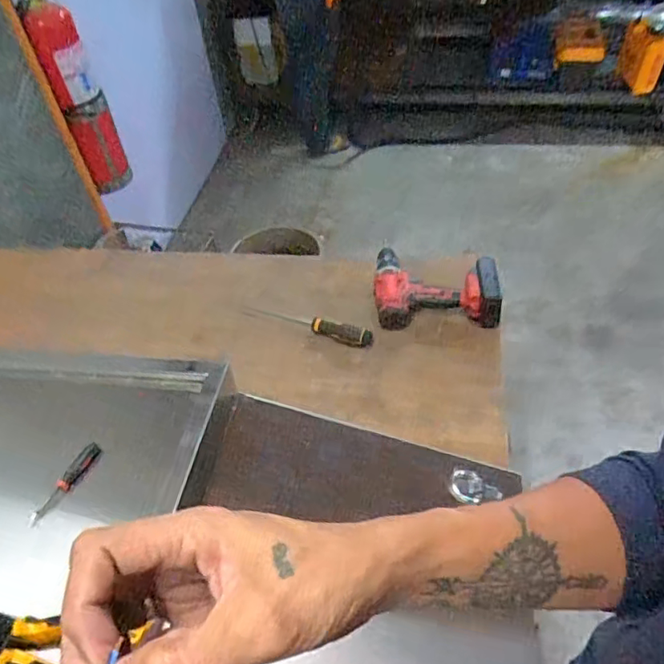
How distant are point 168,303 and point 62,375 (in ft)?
1.331

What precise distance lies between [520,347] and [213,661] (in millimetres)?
1659

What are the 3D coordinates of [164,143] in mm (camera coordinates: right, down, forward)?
(-524, -589, 1728)

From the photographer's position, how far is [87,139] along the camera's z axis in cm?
158.3

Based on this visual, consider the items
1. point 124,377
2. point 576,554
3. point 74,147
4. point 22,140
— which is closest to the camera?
point 576,554

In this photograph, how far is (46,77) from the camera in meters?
1.403

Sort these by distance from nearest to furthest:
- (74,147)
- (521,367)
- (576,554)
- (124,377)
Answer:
1. (576,554)
2. (124,377)
3. (74,147)
4. (521,367)

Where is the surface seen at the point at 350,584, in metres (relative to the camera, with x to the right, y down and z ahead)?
(0.008, 0.109, 0.238)

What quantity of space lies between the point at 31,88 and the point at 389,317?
1073mm

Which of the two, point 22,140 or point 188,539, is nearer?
point 188,539

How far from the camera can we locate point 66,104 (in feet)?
4.931

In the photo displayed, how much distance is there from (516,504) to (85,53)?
162.5cm

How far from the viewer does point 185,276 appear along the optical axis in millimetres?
1020

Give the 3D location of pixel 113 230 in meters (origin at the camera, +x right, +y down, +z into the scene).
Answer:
(-0.626, -0.290, 1.579)

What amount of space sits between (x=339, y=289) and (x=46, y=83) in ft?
3.387

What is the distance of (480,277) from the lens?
3.043ft

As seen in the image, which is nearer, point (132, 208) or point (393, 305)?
point (393, 305)

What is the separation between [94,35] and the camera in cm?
144.5

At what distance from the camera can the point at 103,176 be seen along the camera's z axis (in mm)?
1713

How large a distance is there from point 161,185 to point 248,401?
144.5cm

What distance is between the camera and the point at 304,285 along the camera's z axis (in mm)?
958

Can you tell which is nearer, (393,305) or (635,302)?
(393,305)

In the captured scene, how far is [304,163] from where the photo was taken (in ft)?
7.276
